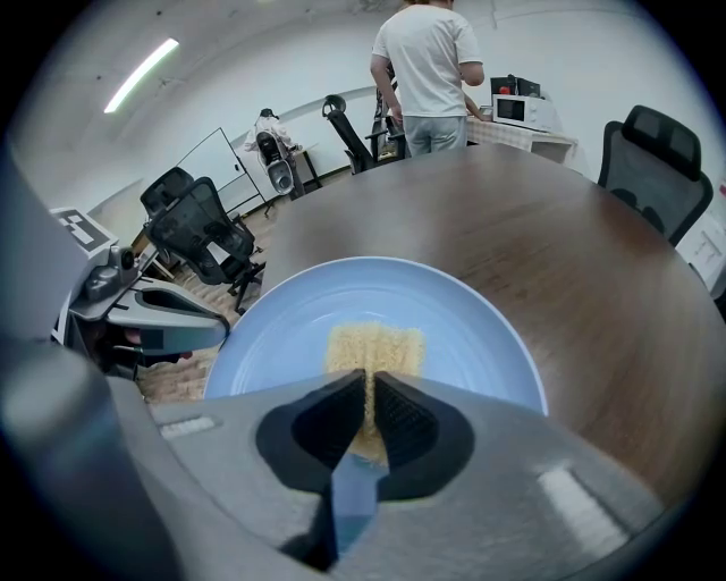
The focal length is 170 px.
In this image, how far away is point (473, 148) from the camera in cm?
40.1

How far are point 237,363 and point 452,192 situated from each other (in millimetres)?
388

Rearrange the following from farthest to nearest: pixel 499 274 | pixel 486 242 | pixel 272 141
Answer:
pixel 272 141 → pixel 486 242 → pixel 499 274

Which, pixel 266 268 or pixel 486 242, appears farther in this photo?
pixel 266 268

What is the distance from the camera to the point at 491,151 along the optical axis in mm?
363

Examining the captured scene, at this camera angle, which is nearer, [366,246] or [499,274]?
[499,274]

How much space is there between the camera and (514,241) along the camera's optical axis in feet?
0.539

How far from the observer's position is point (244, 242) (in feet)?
3.744

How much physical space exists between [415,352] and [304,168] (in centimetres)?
386.0

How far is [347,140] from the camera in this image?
116.5 cm

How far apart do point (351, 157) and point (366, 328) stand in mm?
1656

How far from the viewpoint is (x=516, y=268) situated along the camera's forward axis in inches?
5.70

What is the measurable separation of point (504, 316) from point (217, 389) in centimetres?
27.2

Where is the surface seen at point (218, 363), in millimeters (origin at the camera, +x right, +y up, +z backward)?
(-143, -74, -130)

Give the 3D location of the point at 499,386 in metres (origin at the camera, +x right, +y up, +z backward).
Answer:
(0.084, -0.061, -0.082)

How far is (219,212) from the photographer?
917mm

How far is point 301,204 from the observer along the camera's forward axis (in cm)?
39.6

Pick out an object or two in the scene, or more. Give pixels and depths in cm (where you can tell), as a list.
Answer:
- yellow sponge [373, 346]: 12.0 cm
- white T-shirt [429, 68]
